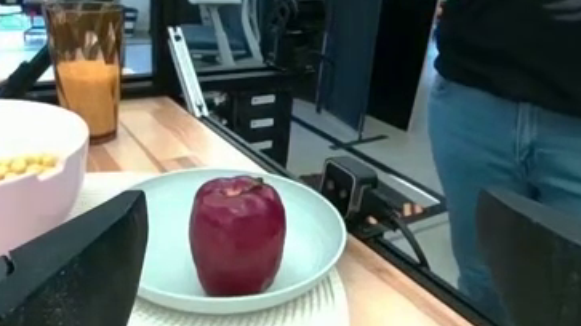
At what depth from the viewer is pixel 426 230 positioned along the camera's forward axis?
2.362 meters

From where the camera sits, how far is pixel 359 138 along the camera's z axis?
3445 mm

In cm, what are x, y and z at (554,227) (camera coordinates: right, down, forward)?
(4.3, 1.0, 8.7)

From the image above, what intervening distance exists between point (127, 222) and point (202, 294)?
11.57 inches

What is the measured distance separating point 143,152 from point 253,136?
0.357 meters

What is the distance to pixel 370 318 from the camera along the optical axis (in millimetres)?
373

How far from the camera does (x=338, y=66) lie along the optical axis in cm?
345.6

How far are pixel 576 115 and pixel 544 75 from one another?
6.3 cm

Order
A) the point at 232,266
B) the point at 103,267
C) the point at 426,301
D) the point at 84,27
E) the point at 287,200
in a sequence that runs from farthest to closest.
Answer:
the point at 84,27
the point at 287,200
the point at 426,301
the point at 232,266
the point at 103,267

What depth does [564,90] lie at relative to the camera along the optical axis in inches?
25.35

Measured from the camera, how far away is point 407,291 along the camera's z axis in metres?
0.405

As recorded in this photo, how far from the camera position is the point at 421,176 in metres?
2.941

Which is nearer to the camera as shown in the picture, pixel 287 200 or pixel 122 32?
pixel 287 200

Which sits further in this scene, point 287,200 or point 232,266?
point 287,200

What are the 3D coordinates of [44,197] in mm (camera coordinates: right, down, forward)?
(-168, 23, 347)

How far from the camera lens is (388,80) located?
3513 mm

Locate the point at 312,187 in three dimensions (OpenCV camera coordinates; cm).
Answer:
(2.1, 2.4, 52.2)

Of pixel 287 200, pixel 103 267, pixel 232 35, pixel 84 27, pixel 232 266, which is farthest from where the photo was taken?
pixel 232 35

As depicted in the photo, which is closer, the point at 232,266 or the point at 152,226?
the point at 232,266

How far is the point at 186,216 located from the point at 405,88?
10.459ft

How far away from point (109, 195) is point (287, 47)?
524 mm

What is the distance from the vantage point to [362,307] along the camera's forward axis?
0.382 metres

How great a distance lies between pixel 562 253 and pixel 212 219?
26.3 cm
